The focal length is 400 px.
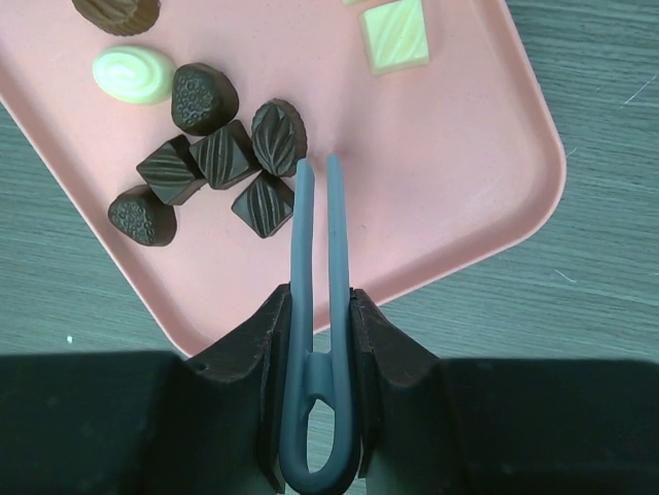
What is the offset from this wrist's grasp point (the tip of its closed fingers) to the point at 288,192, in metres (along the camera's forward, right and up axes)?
(0.047, -0.018, 0.045)

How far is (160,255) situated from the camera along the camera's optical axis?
222 millimetres

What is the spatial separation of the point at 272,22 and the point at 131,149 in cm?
9.5

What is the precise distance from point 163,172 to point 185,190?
0.01 meters

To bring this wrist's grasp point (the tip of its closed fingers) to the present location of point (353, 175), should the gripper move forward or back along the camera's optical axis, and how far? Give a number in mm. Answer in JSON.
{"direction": "forward", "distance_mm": 48}

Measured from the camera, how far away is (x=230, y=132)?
0.18m

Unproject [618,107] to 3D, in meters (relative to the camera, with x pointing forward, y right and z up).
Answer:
(0.176, 0.127, 0.061)

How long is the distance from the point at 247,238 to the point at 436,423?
18.3cm

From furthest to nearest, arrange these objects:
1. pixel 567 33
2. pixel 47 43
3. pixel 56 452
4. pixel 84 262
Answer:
pixel 84 262
pixel 47 43
pixel 567 33
pixel 56 452

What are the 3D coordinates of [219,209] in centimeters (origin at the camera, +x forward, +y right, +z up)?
(21.0, -5.8, 1.9)

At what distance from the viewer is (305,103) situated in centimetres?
18.9

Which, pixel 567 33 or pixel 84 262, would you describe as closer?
pixel 567 33

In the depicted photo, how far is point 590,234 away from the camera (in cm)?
19.3

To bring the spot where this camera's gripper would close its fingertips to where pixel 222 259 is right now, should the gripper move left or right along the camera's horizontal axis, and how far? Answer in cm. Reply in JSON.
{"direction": "left", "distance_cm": 5.6}

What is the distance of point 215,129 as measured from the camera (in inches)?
7.59

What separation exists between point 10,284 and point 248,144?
180 millimetres

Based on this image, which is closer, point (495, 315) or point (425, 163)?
point (425, 163)

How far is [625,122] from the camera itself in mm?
177

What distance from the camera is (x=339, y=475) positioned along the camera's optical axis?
0.09 metres

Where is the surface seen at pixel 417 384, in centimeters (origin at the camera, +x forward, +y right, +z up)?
(4.3, 0.9, -1.5)

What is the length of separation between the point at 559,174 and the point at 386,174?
0.08 m

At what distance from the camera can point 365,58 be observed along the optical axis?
180 millimetres

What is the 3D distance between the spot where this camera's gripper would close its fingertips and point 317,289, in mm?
74

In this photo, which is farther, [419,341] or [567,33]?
[419,341]

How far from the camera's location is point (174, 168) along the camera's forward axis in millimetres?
189

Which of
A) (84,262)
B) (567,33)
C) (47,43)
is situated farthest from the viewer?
(84,262)

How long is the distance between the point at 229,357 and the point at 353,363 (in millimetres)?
38
